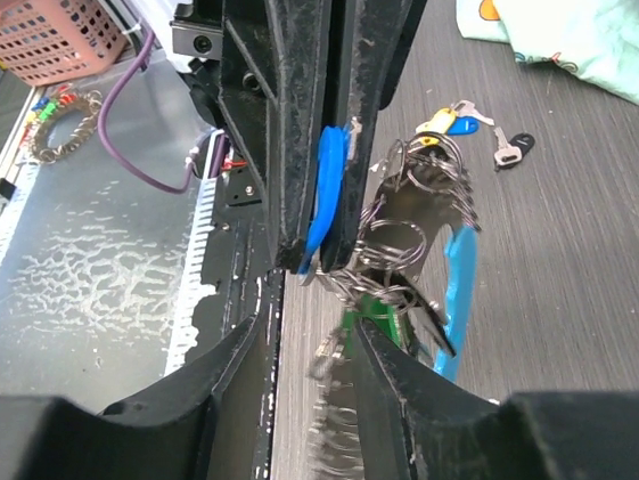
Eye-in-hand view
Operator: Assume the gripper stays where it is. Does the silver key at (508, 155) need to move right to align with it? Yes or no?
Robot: No.
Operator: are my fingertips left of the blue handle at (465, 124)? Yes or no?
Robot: Yes.
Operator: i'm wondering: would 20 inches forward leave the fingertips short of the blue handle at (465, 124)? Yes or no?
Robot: No.
